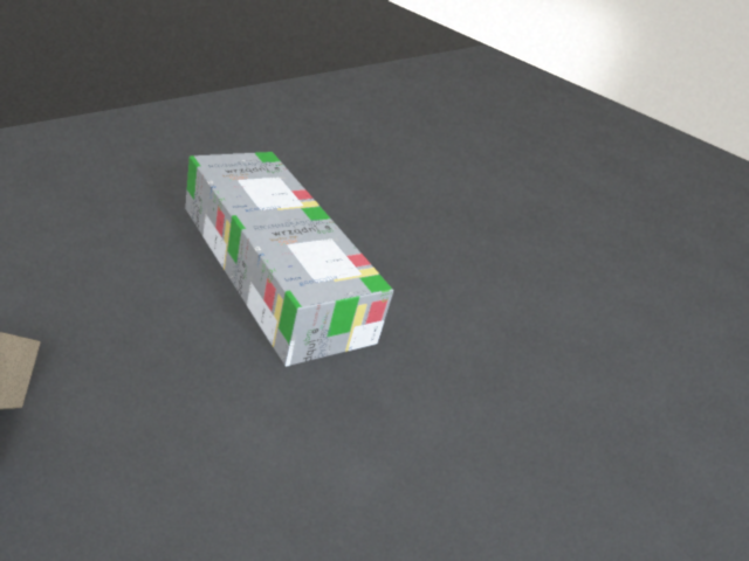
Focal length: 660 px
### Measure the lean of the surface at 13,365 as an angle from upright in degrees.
0

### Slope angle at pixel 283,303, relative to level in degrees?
90

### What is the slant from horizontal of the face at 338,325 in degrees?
90

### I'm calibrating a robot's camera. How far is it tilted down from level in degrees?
35

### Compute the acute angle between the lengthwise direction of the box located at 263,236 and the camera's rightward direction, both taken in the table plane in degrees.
58

